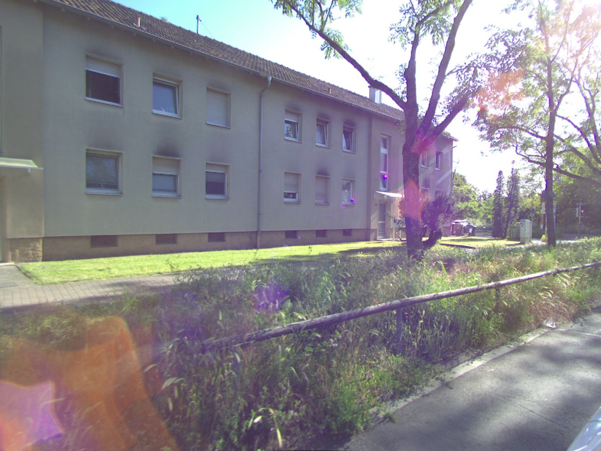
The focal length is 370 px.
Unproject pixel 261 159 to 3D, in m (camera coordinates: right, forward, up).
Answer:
(-1.64, 15.91, 2.68)

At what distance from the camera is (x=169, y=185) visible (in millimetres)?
13775

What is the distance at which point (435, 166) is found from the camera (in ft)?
85.7

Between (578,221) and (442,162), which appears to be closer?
(442,162)

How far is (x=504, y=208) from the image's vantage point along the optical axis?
27.8 metres

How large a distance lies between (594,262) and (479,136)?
46.8ft

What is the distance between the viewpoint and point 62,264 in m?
9.71

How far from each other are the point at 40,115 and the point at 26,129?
0.54 metres

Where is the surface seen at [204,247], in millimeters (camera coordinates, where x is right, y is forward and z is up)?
(-3679, 14459, -804)

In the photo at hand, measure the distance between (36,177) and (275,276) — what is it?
8.05m

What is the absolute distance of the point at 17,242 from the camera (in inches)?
412

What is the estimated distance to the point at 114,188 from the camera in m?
12.5

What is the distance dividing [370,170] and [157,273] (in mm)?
14694

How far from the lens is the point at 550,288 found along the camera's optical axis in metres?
6.44

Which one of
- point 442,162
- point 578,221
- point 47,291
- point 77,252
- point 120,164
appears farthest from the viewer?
point 578,221

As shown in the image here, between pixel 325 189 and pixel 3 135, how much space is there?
1271 cm

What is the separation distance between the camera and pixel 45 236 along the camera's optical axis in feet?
36.4

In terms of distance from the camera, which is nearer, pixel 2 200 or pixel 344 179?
pixel 2 200

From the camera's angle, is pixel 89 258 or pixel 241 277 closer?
pixel 241 277

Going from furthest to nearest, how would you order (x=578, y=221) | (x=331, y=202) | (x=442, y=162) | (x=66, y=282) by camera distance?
(x=578, y=221), (x=442, y=162), (x=331, y=202), (x=66, y=282)

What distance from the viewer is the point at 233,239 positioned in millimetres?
15333

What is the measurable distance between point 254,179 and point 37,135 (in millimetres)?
7526

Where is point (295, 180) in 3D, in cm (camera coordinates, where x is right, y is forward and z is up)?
(-23, 1769, 207)
